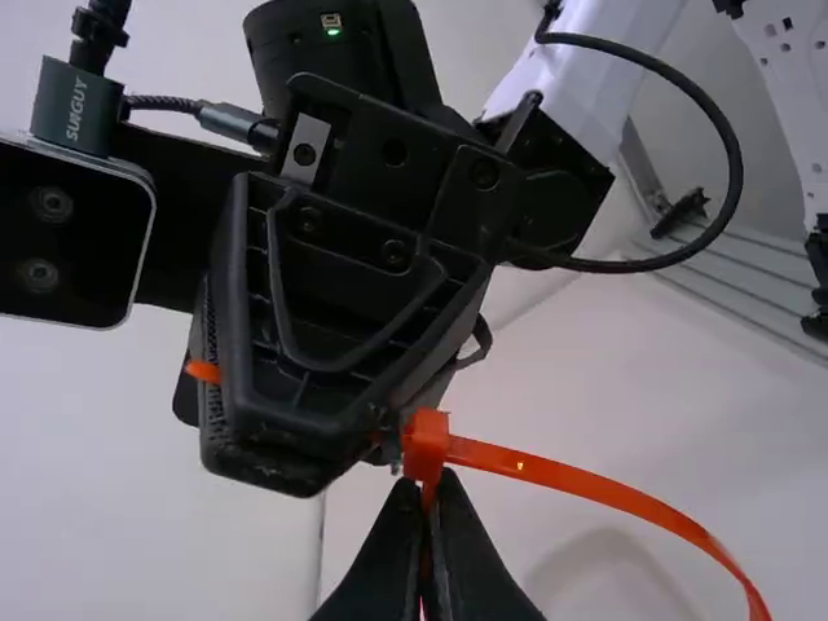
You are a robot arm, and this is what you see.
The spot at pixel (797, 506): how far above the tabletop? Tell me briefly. Its height is 0mm.
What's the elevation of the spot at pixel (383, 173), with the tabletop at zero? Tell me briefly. It's 444mm up.
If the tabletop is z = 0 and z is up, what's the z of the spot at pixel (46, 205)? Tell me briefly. Its height is 487mm.
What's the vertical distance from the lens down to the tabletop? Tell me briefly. It's 459mm up.
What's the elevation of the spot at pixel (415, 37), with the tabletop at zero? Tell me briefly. Its height is 472mm.
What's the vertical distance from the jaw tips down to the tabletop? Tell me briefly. The tips are 399mm up.
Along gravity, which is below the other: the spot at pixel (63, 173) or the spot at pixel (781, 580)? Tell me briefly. The spot at pixel (781, 580) is lower.
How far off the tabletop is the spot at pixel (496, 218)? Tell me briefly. Its height is 419mm.
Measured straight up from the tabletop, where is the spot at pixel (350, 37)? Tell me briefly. Its height is 485mm.
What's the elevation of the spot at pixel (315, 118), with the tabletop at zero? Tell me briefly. It's 466mm up.
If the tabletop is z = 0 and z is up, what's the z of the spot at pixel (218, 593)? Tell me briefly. Its height is 148mm.
